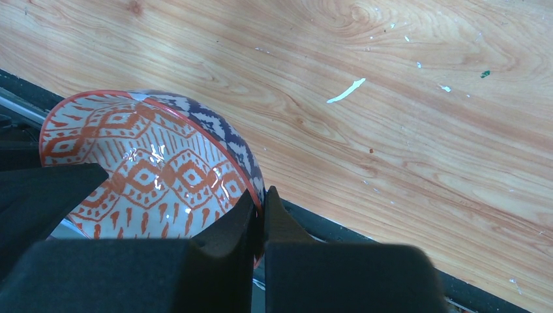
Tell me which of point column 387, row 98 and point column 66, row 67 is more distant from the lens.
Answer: Point column 66, row 67
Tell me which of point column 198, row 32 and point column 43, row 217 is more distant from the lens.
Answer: Point column 198, row 32
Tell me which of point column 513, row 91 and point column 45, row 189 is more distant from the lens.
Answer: Point column 513, row 91
